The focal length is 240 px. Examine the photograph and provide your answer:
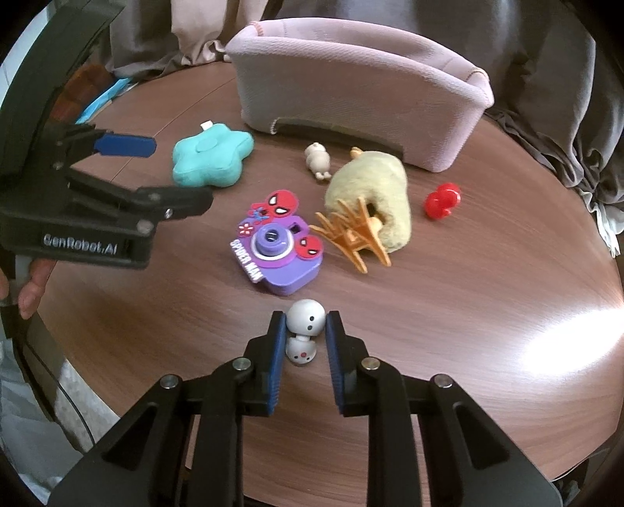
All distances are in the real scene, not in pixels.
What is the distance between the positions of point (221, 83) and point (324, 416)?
46.1 centimetres

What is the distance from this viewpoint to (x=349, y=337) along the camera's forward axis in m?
0.096

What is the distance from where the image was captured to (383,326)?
0.438 ft

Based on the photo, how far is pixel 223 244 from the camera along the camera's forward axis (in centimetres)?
15.9

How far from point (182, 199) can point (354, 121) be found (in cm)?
15.0

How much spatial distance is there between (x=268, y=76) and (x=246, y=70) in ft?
0.070

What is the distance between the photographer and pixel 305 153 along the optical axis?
192 millimetres

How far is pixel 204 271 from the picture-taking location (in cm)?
14.9

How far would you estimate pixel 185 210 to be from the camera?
0.116 metres

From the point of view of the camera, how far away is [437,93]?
0.123m

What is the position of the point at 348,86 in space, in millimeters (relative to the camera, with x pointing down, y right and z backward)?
(-125, 32, -145)

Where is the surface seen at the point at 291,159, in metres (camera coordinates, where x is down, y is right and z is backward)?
(-0.085, -0.013, -0.203)

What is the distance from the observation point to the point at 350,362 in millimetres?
80

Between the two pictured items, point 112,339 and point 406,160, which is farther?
point 406,160

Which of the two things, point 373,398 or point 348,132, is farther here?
point 348,132

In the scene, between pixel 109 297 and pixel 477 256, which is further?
pixel 477 256

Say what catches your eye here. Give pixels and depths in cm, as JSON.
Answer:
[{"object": "yellow-green plush chick", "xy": [374, 203], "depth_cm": 12.5}, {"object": "table", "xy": [488, 351], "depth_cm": 12.1}, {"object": "pink fabric container", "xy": [363, 98], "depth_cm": 15.3}]

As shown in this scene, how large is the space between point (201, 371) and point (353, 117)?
0.214 m
